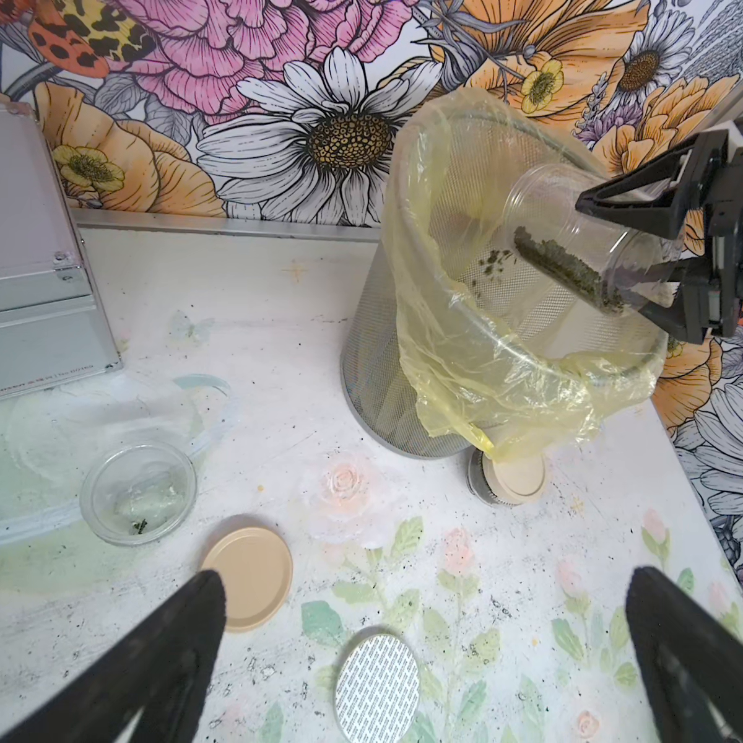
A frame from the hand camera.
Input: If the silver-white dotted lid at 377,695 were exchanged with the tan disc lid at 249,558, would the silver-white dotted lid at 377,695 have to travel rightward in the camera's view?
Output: No.
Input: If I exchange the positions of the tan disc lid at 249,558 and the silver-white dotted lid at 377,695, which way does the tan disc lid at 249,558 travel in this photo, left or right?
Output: Right.
